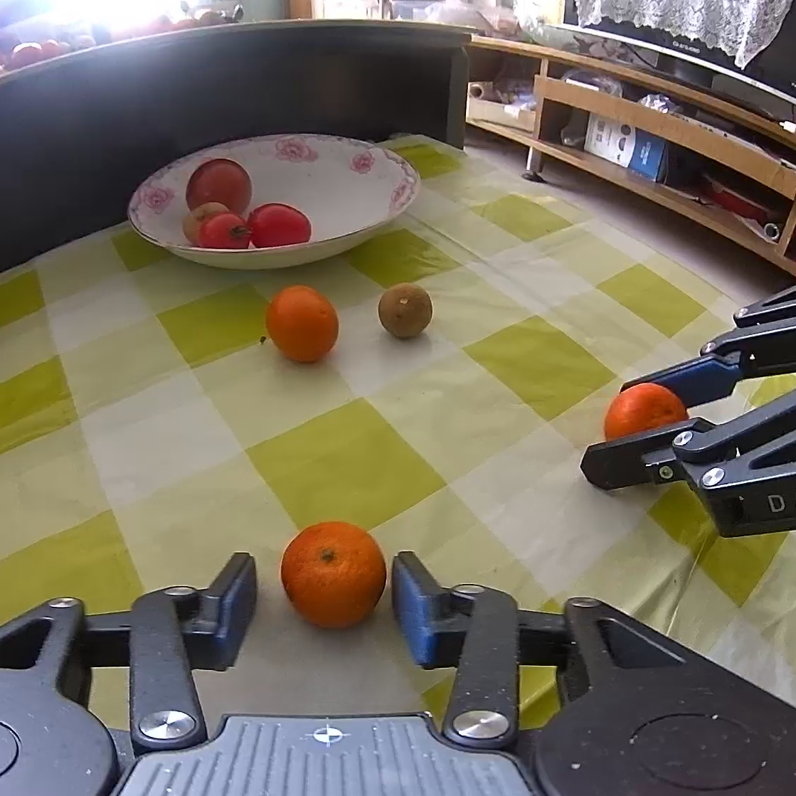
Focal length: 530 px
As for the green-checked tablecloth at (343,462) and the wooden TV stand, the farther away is the wooden TV stand.
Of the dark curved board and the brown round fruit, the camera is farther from the dark curved board.
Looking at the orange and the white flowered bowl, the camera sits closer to the orange.
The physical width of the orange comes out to 29 mm.
